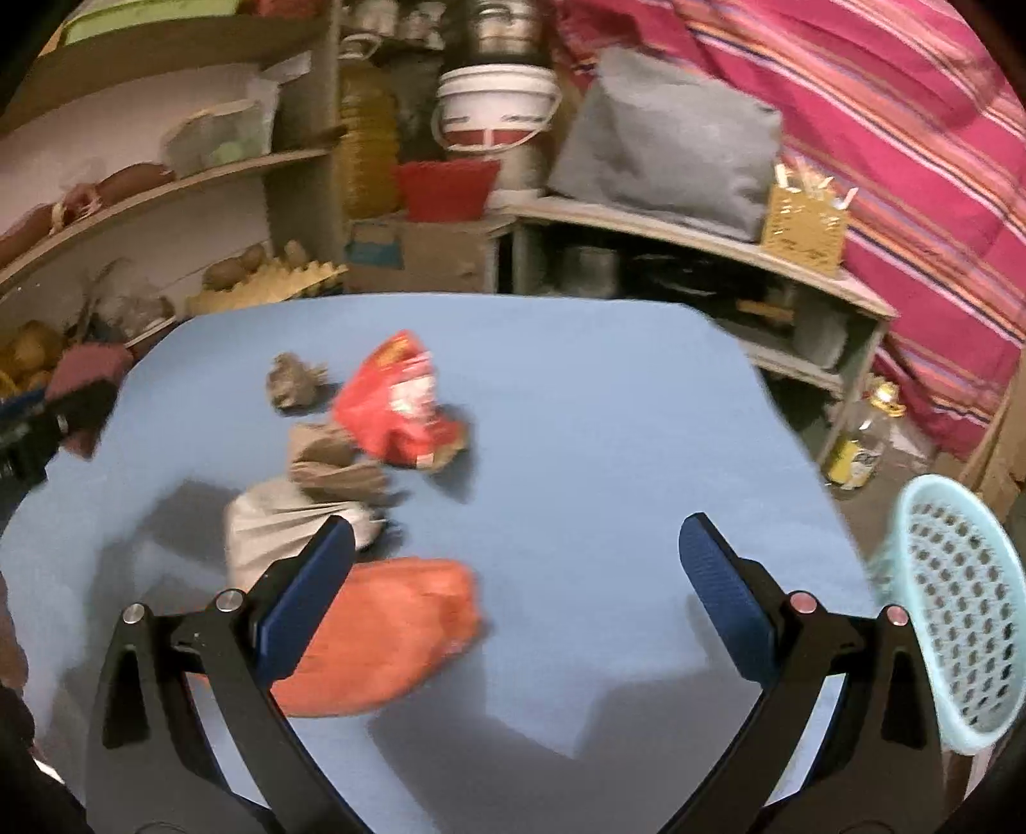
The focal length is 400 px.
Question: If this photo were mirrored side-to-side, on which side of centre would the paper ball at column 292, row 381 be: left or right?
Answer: right

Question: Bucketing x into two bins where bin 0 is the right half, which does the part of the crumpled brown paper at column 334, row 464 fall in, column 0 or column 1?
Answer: column 1

